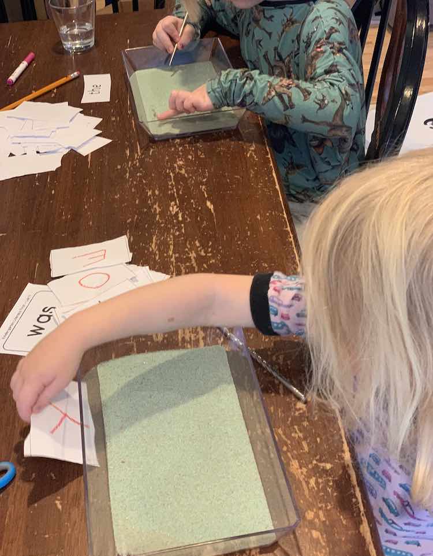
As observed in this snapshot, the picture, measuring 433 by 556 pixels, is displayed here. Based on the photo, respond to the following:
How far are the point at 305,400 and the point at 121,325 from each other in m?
0.25

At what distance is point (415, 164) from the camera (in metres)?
0.63

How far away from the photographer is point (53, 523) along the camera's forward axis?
59cm

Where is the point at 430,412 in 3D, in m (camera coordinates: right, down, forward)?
(0.24, 0.15, 0.64)

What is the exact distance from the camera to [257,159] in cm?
107

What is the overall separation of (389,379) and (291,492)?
0.56ft

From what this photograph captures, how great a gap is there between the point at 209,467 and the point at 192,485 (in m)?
0.03

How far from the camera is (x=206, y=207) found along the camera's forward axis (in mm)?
973

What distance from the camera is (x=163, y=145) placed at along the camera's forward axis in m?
1.12

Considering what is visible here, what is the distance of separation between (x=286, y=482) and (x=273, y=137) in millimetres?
985

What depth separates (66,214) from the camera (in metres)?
0.97

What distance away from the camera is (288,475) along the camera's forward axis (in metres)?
0.61

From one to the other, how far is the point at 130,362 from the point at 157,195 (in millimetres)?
376

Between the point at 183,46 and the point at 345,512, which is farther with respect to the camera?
the point at 183,46

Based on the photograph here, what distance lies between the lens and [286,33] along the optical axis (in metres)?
1.32

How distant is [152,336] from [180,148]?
1.58 feet

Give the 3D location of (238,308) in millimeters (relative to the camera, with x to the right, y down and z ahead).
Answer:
(29, 41, 764)

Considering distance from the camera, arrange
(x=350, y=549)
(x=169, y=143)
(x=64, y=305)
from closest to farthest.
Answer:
(x=350, y=549) < (x=64, y=305) < (x=169, y=143)

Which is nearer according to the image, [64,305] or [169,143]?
[64,305]

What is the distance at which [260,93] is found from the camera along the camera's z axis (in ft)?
3.65

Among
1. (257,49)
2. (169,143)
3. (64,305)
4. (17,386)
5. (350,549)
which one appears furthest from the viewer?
(257,49)

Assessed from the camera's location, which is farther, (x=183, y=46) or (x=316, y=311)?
(x=183, y=46)

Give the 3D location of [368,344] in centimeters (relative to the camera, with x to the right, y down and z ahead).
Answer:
(17, 7, 63)
